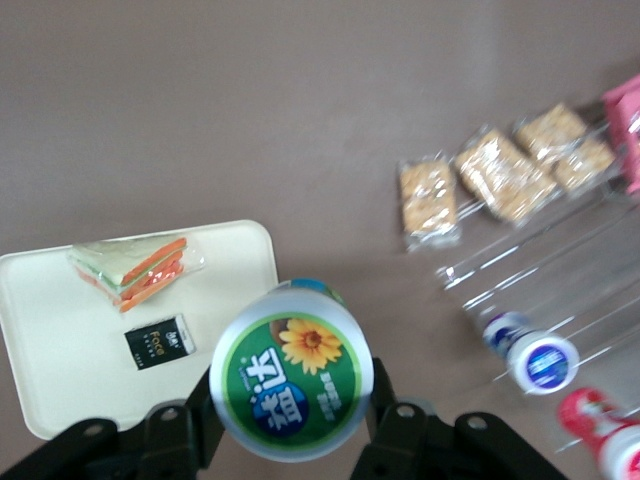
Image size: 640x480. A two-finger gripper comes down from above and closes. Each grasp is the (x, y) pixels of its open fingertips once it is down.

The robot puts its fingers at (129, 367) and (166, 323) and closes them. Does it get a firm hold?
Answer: No

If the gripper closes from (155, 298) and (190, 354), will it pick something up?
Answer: No

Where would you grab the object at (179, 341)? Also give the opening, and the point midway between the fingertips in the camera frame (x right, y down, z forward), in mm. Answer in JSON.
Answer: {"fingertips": [[126, 324], [169, 367]], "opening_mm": 83, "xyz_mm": [-239, 143, 520]}

